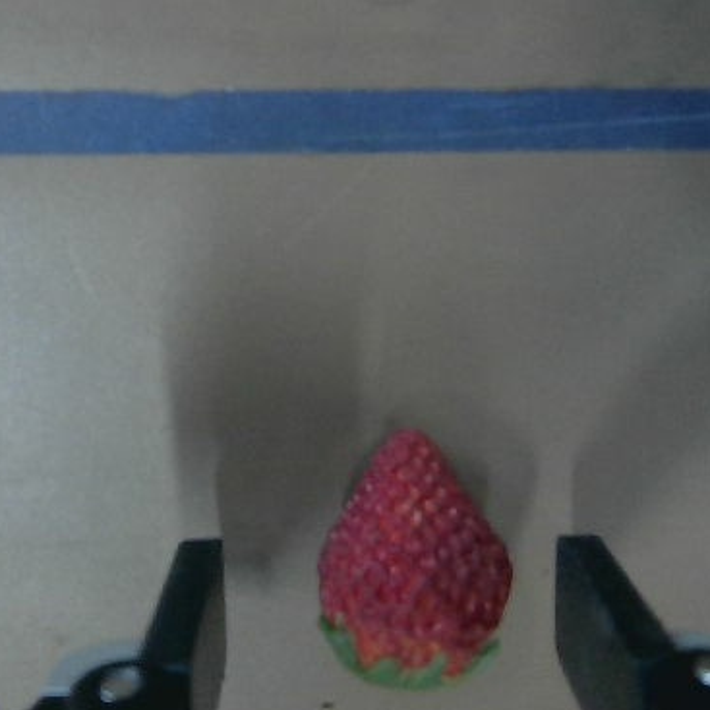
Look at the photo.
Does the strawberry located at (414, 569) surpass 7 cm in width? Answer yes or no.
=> no
